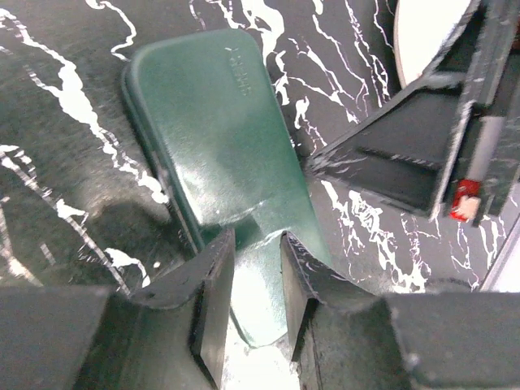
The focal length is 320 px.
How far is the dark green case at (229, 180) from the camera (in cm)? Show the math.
True span ≈ 16.0 cm
Opposite edges: (179, 38), (284, 332)
Apparent span = √((284 − 179)² + (332 − 38)²) = 312 px
Distance from the camera = focal length × true span / apparent span = 320 × 16.0 / 312 = 16.4 cm
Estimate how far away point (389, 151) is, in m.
0.161
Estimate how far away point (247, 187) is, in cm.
16.3
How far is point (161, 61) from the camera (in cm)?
14.1
